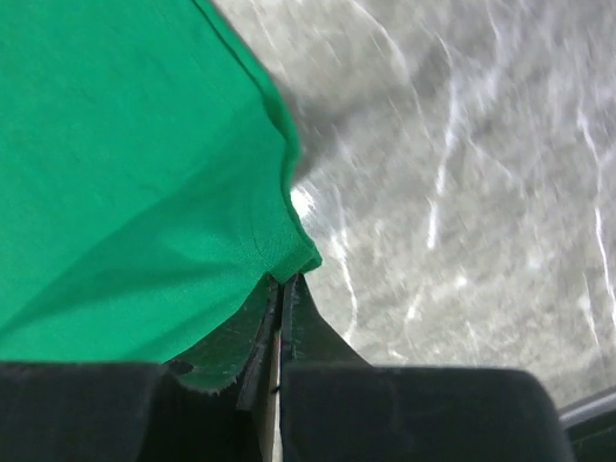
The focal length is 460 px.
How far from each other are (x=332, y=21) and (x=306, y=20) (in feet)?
0.035

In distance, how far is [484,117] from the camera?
0.201 m

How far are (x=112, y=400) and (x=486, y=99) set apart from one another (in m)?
0.200

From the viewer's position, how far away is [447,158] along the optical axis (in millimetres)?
210

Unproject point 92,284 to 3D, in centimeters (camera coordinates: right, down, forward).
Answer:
(-11.8, 2.9, 25.0)

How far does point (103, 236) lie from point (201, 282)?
5.5 cm

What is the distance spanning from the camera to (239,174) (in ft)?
0.709

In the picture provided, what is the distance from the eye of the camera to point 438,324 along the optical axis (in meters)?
0.252

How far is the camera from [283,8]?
0.609ft

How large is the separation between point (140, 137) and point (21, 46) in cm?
6.1

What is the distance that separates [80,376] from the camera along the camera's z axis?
3.3 centimetres

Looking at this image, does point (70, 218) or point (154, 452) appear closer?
point (154, 452)

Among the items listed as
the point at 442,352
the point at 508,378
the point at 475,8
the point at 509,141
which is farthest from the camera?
the point at 442,352

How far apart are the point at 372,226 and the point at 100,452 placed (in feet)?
0.667

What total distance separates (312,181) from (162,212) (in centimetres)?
7.6

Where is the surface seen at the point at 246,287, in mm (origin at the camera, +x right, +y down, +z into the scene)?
(-32, 30, 242)

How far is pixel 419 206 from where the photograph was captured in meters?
0.222

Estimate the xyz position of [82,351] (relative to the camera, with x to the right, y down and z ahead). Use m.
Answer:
(-0.134, 0.071, 0.271)

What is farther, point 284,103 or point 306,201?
point 306,201

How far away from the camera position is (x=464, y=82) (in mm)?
195

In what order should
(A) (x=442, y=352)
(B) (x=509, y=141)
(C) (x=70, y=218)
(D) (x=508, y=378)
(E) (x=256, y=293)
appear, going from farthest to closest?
(A) (x=442, y=352), (C) (x=70, y=218), (B) (x=509, y=141), (E) (x=256, y=293), (D) (x=508, y=378)

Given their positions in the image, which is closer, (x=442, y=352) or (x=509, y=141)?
(x=509, y=141)

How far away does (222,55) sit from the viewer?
19.4 cm
